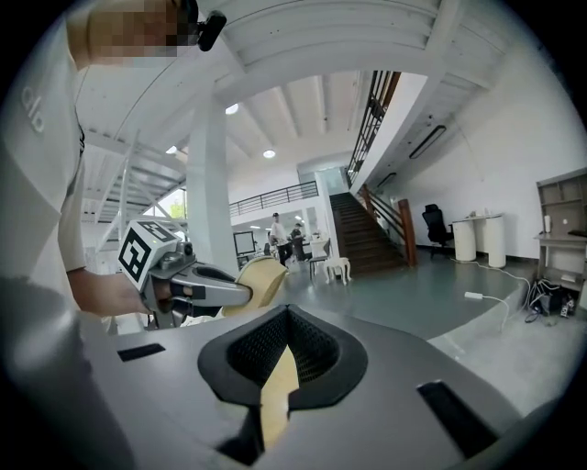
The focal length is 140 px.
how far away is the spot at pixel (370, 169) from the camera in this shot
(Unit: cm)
320.0cm
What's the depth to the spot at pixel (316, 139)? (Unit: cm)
623.8cm
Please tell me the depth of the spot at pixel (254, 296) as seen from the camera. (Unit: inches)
7.6in
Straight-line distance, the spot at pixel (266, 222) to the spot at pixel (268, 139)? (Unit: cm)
415.4cm
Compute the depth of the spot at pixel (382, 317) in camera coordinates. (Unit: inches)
44.1in
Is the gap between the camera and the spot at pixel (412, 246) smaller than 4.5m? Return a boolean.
True
